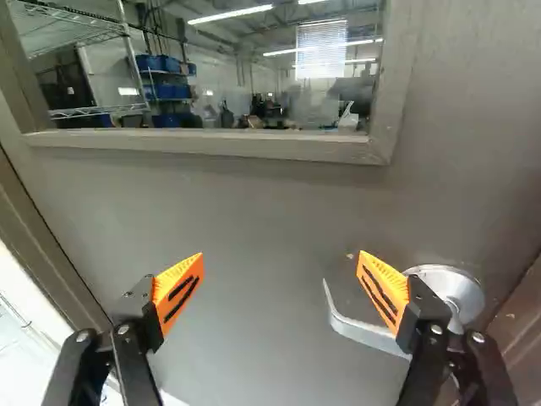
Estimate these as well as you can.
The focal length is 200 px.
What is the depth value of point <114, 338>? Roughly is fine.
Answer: 96 millimeters.
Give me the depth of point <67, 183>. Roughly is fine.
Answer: 376 millimeters.
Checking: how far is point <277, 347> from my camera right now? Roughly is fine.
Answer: 384 millimeters.
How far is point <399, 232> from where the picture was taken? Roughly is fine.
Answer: 197 millimeters.
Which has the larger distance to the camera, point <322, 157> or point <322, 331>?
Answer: Point <322, 331>.
